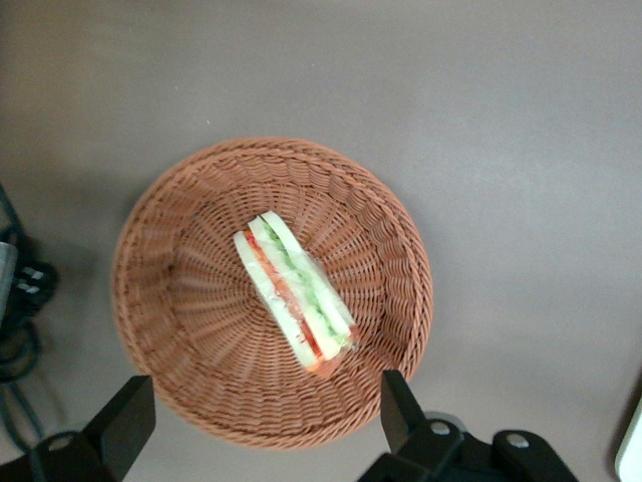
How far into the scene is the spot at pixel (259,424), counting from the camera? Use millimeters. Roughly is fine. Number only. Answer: 386
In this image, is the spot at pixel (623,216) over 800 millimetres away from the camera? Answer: Nope
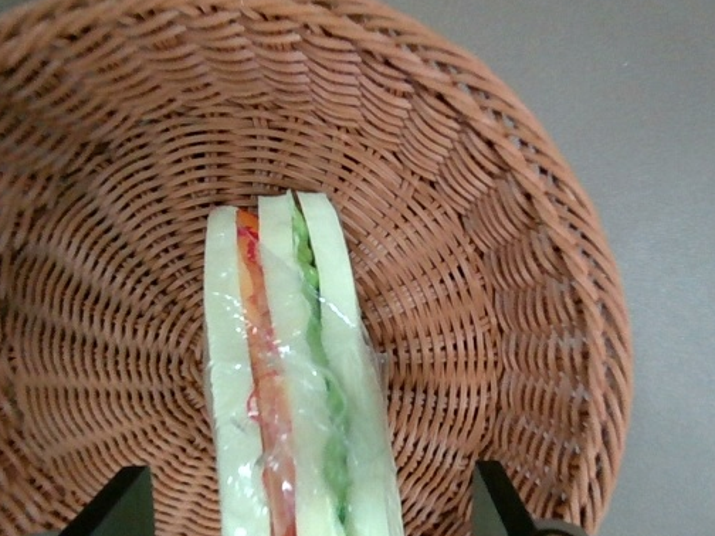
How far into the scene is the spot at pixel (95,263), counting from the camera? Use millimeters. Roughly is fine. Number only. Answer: 238
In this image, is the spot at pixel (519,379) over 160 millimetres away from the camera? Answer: Yep
